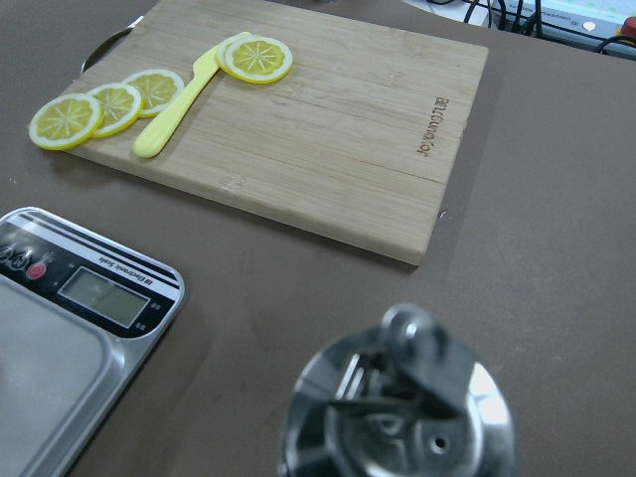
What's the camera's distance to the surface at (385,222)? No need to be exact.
31 cm
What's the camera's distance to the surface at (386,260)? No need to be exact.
31 cm
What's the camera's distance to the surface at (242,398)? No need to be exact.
26 cm
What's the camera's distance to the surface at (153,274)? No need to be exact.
29 cm
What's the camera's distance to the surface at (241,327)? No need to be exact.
29 cm
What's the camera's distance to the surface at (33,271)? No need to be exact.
29 cm
